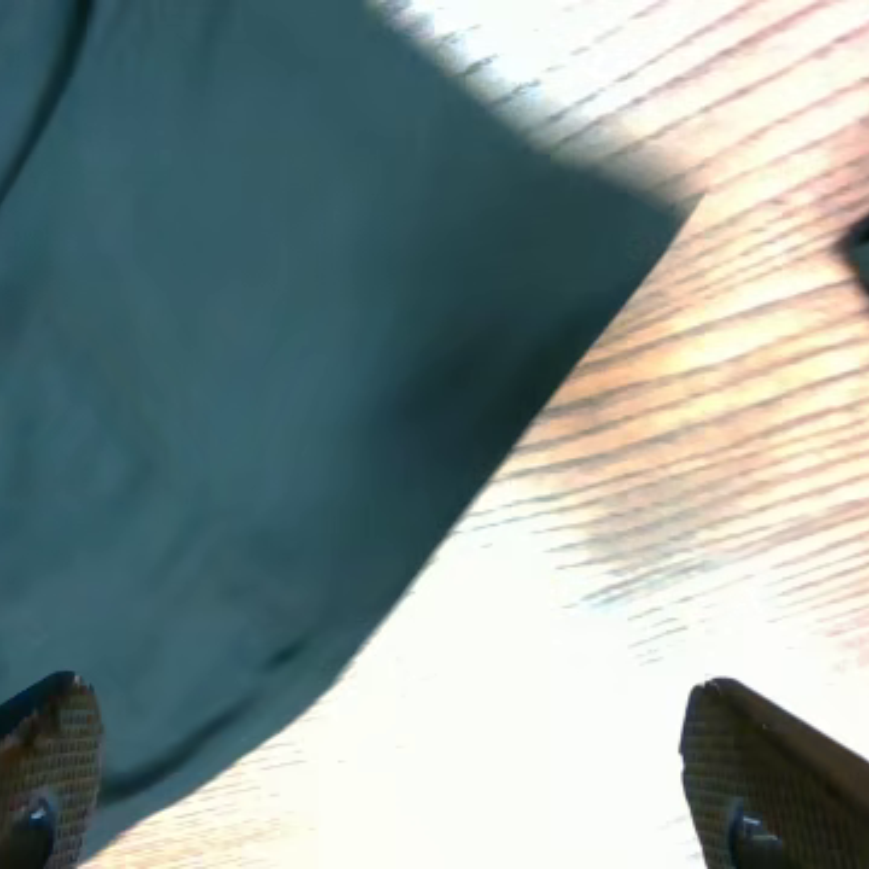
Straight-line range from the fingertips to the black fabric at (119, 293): 190 mm.
